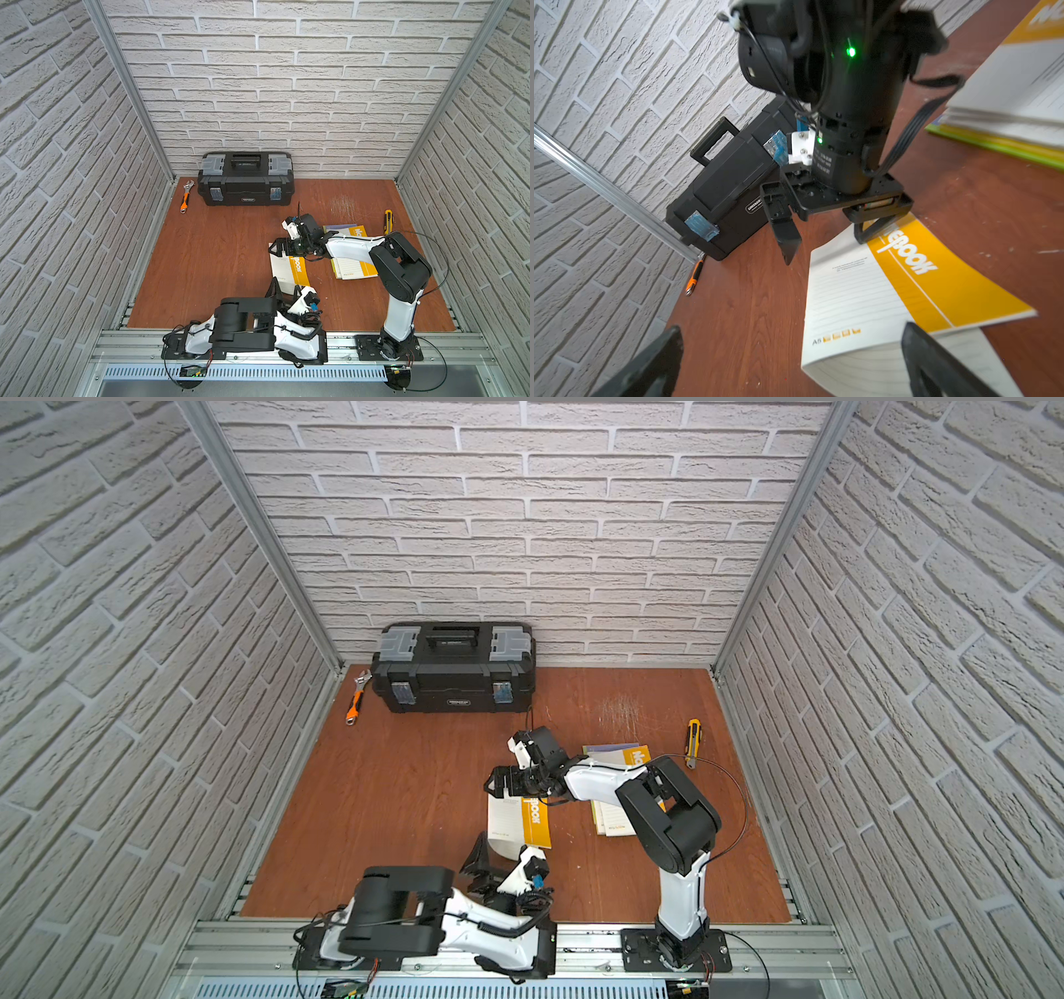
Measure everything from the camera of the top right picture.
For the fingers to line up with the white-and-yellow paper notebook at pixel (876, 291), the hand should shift 8.3 centimeters to the right.
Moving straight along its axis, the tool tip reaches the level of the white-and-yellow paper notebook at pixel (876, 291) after 10.0 centimeters.
